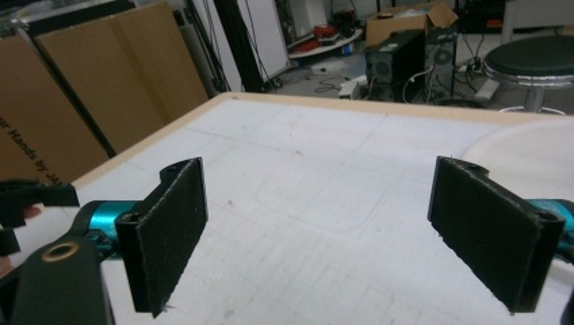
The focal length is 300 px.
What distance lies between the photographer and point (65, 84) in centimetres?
160.0

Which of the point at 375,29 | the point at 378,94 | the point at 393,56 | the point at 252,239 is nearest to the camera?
the point at 252,239

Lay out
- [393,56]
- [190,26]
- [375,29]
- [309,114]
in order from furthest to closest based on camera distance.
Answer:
[375,29] > [190,26] > [393,56] > [309,114]

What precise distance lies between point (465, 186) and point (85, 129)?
2.046 m

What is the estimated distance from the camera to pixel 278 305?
0.775 ft

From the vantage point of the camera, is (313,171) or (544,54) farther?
(544,54)

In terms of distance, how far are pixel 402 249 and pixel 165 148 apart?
18.14 inches

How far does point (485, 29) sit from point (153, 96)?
101.69 inches

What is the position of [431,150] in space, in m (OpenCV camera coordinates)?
(0.167, -0.013, 0.341)

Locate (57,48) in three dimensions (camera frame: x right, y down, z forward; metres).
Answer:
(-1.215, -0.601, 1.544)

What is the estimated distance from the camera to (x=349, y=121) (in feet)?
1.480

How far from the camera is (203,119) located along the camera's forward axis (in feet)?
2.038

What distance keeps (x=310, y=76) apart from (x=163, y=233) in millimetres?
2609

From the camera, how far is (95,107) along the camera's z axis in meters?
1.698

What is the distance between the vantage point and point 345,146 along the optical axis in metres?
0.396

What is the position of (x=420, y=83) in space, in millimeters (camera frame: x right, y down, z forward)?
(753, -444, 1660)

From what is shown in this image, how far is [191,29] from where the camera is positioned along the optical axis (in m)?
2.060

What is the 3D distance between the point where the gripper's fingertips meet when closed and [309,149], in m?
0.304

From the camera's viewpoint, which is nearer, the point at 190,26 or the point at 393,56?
the point at 393,56

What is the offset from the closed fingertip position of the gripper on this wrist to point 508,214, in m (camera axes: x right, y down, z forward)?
(0.040, 0.005, -0.047)

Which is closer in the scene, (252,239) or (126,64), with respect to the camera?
(252,239)

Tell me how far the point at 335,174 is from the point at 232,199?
0.430ft

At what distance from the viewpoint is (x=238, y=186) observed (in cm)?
38.8

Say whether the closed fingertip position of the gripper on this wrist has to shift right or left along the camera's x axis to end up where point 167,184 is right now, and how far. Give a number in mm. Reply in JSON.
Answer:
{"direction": "left", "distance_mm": 41}

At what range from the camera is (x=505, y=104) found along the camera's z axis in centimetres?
146.1

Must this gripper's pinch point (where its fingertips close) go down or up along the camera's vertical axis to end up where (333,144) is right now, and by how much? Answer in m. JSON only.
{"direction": "up", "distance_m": 0.031}

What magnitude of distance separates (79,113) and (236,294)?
188.8 cm
